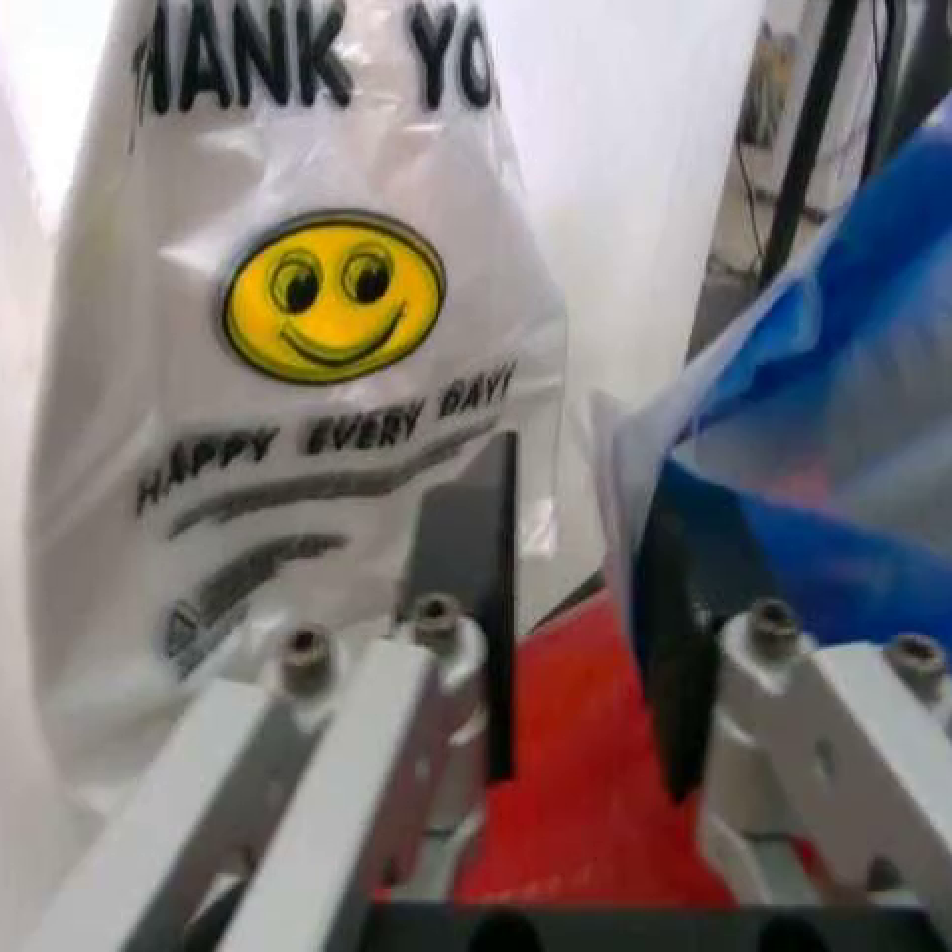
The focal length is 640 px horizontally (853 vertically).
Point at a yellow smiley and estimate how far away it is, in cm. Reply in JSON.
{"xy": [340, 296], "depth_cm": 32.3}
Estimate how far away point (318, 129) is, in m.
0.299
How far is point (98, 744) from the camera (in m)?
0.296
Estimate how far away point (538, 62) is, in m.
0.411
